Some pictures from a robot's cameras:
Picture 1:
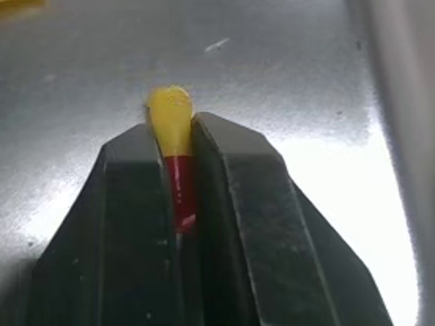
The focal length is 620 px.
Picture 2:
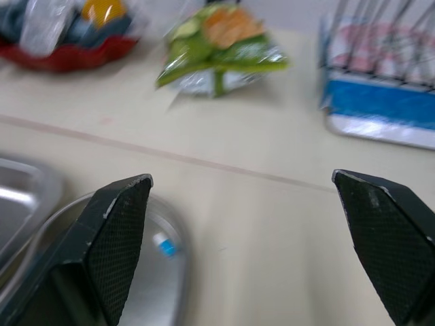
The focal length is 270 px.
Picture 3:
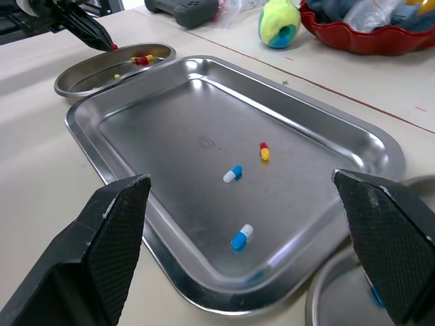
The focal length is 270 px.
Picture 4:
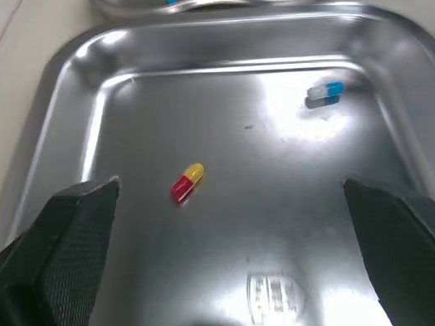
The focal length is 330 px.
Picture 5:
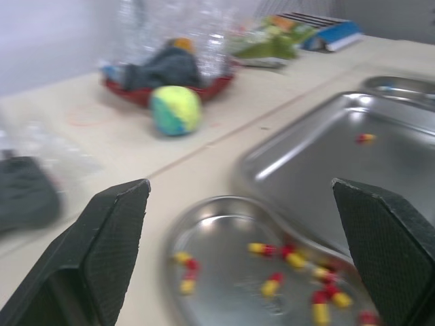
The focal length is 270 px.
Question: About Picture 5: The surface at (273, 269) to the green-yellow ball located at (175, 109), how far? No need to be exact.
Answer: Looks like 0.23 m.

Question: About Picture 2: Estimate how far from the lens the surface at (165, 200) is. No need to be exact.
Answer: Roughly 0.23 m.

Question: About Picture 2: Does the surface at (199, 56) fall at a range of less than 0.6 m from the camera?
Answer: yes

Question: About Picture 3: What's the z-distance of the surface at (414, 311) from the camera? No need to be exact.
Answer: Looks like 0.06 m.

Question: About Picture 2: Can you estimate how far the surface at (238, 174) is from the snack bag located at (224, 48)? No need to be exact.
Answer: Around 0.15 m, point to point.

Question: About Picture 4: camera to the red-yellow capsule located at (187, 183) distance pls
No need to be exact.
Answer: Depth: 0.15 m.

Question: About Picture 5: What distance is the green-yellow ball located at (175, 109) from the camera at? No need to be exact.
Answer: Around 0.34 m.

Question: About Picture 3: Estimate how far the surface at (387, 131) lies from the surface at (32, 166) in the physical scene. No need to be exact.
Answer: ~0.36 m

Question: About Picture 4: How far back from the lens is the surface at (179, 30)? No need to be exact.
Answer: Around 0.19 m.

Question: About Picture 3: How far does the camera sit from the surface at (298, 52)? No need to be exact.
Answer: That's 0.41 m.

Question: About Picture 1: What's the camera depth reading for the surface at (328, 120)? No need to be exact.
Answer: The camera is 0.11 m from the surface at (328, 120).

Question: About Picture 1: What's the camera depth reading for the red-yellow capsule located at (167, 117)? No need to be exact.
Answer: Somewhere near 0.10 m.

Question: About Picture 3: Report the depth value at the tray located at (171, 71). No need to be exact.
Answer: I'd say 0.37 m.

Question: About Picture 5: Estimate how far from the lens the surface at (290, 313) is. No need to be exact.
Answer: Maybe 0.19 m.

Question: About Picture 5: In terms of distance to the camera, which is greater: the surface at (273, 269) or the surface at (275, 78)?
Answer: Farther: the surface at (275, 78)

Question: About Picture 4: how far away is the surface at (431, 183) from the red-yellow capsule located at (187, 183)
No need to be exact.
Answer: That's roughly 0.11 m.

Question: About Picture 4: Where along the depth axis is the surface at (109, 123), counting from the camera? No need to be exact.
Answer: The surface at (109, 123) sits about 0.18 m away.

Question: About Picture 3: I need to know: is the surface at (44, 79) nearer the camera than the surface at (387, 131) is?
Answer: no

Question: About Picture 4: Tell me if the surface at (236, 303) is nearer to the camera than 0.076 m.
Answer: no

